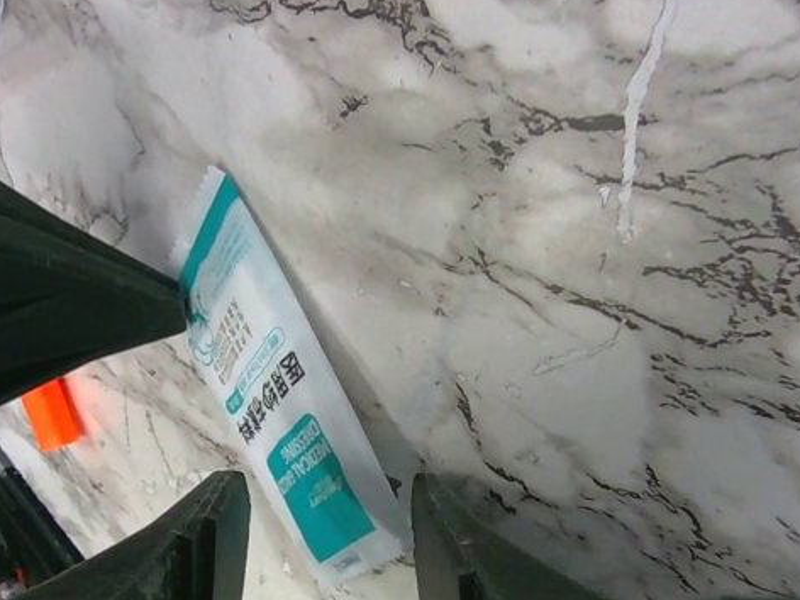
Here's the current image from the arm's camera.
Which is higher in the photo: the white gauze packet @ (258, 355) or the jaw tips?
The white gauze packet @ (258, 355).
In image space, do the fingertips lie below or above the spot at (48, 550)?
Above.
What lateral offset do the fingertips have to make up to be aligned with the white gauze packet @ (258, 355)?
Left: 18 mm.
